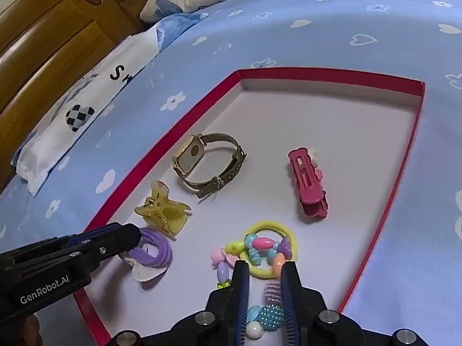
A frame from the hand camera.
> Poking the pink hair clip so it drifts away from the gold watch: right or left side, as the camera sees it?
Left.
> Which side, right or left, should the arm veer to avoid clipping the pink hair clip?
Left.
